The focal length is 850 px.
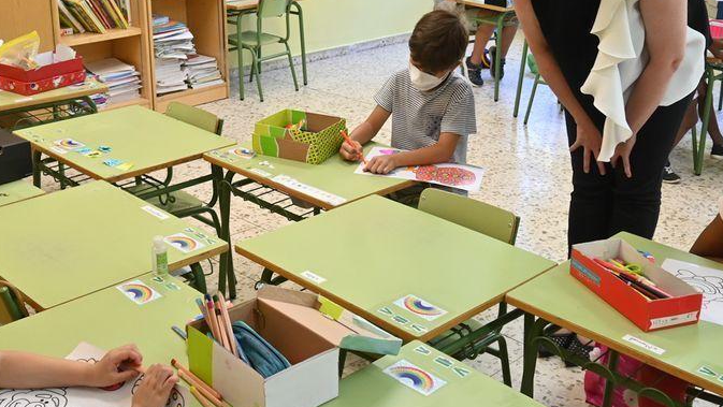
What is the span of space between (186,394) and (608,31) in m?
1.54

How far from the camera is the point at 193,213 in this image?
3.44 m

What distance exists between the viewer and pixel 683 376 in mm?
1820

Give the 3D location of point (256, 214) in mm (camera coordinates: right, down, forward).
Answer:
(-541, 54, 4324)

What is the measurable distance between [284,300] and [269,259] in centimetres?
43

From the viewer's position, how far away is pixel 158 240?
7.25ft

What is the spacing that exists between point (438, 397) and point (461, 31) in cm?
168

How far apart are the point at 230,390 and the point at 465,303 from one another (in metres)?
0.68

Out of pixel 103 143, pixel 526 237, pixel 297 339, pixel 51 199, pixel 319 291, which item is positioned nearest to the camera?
pixel 297 339

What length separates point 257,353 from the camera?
1698 mm

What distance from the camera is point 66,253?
2.29 metres

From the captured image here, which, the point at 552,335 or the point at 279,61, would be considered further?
the point at 279,61

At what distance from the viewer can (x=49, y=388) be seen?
1.73 meters

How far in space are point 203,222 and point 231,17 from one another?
3125 millimetres

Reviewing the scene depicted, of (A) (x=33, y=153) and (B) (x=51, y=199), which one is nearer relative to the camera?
(B) (x=51, y=199)

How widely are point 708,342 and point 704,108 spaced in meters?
3.59

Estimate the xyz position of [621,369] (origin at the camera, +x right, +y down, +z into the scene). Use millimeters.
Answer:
(762, 487, 2579)

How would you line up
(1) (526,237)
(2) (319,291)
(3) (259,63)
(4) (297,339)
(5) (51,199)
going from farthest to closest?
1. (3) (259,63)
2. (1) (526,237)
3. (5) (51,199)
4. (2) (319,291)
5. (4) (297,339)

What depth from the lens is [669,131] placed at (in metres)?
2.63

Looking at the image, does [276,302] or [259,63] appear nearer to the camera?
[276,302]

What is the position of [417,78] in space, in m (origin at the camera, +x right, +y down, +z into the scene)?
(0.21, -0.46, 3.14)

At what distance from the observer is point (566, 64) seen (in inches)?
104

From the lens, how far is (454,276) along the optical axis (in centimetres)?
222
